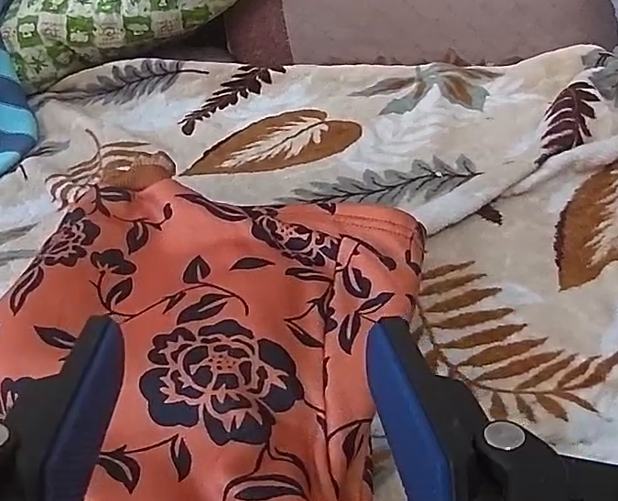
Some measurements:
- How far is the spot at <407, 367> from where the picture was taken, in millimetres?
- 106 mm from the camera.
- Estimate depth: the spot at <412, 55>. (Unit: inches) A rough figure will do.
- The spot at <412, 55> sits about 27 in away.
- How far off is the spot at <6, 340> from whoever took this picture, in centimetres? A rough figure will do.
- I'd estimate 28 cm.
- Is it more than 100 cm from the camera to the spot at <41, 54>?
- no
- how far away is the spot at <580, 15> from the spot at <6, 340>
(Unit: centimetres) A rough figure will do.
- That's roughly 71 cm.
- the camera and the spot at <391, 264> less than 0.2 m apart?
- no
